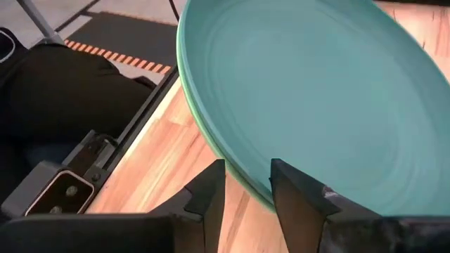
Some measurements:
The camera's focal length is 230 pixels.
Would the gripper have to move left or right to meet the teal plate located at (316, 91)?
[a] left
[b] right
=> [b] right
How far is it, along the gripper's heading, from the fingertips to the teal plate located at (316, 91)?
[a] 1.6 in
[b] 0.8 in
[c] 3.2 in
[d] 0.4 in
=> [c] 3.2 in
